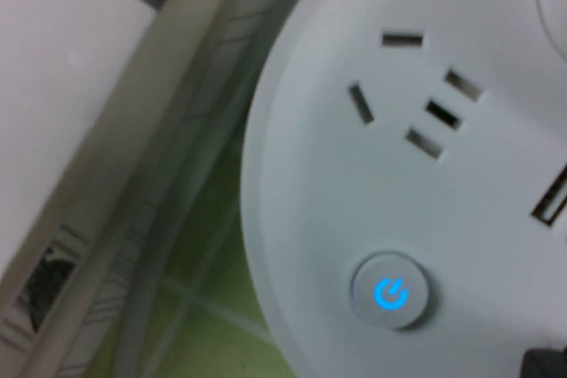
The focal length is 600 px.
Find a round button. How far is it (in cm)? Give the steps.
Pixel: (390, 290)
Endpoints: (351, 290), (428, 290)
Span in the image = 428 - 351 = 77 px
Real span ≈ 1.5 cm
Depth = focal length · real span / span in the image = 600 · 1.5 / 77 = 11.7 cm
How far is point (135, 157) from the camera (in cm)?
12.8
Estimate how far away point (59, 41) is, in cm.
10.9
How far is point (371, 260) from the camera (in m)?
0.119
